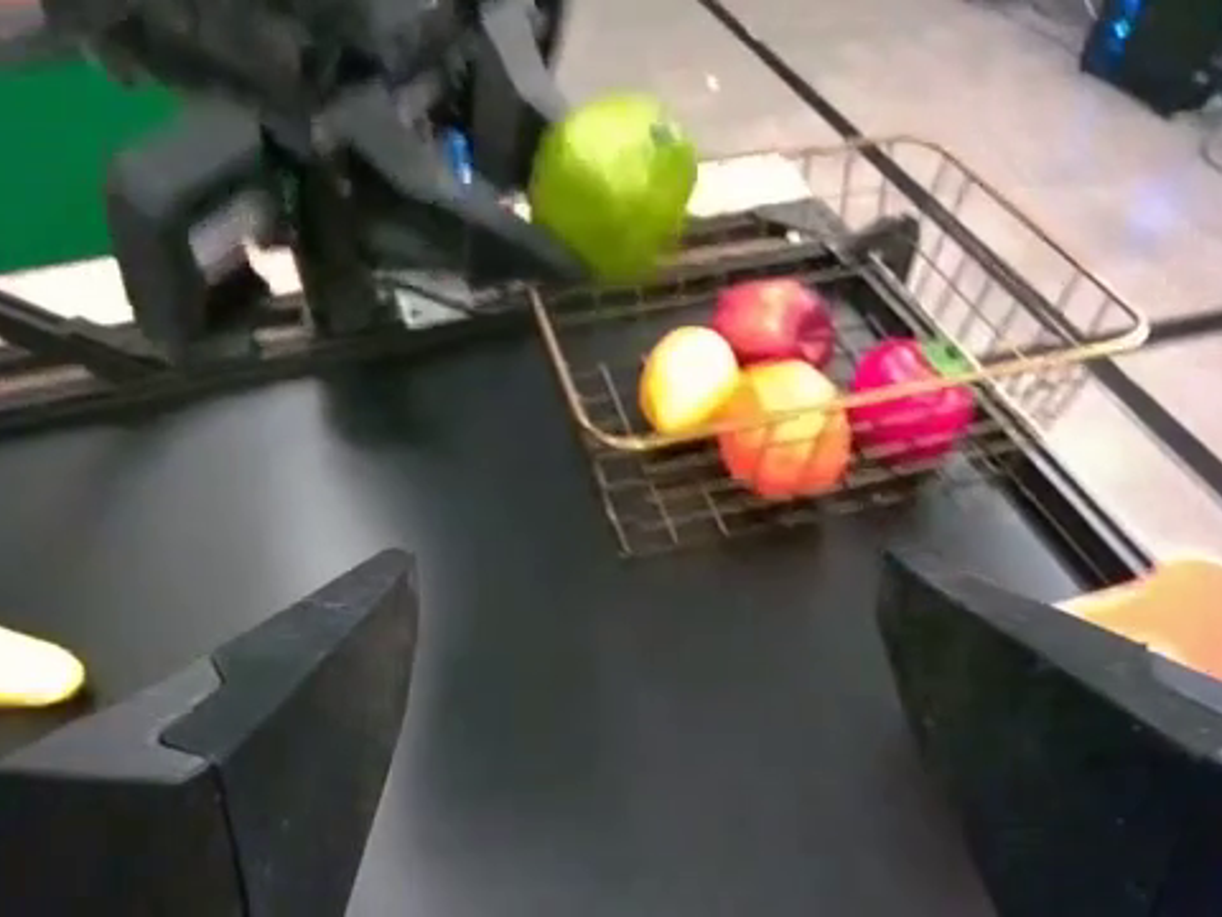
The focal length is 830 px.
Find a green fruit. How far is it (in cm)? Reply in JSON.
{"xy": [614, 156], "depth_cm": 21.3}
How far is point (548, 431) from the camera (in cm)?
52.1
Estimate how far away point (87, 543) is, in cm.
46.2
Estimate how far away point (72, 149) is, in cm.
127.6
